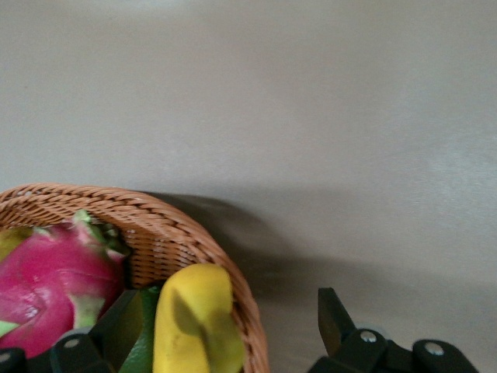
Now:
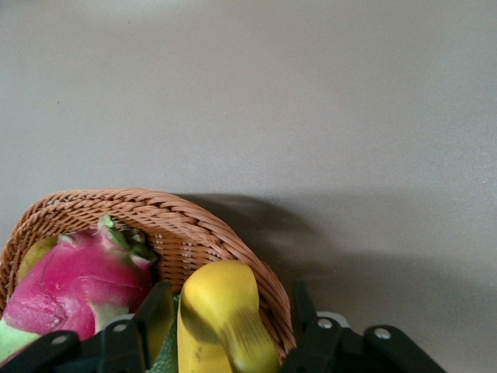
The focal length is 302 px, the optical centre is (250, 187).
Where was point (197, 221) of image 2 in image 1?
[176, 223]
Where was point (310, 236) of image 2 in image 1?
[272, 239]
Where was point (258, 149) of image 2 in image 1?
[231, 158]
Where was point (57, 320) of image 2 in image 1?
[35, 310]
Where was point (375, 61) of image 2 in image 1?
[338, 94]
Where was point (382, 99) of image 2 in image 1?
[341, 127]
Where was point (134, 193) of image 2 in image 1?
[115, 193]
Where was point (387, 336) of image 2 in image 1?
on the gripper
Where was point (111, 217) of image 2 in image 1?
[87, 212]
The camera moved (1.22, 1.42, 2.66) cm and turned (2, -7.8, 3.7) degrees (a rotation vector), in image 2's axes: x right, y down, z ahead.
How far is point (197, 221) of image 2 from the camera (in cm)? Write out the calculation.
In image 1: (176, 223)
Lens distortion: small
Without the rotation = (176, 223) rotated by (-2, 7.8, -3.7) degrees = (221, 236)
Shift in x = 221 - 197 = 24 px
Pixels from centre = 221 - 250 = -29 px
Depth = (focal length × move right - pixels from centre × move ahead) / shift = (302 × 1.22 - (-29) × 2.66) / 24 = (368.44 - (-77.14)) / 24 = 445.58 / 24 = 18.6 cm
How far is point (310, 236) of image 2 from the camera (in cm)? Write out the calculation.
In image 1: (272, 239)
Lens distortion: small
Without the rotation = (272, 239) rotated by (-2, 7.8, -3.7) degrees = (318, 248)
Shift in y = 248 - 236 = 12 px
Pixels from centre = 248 - 187 = 61 px
Depth = (focal length × move down - pixels from centre × move ahead) / shift = (302 × 1.42 - 61 × 2.66) / 12 = (428.84 - 162.26) / 12 = 266.58 / 12 = 22.2 cm
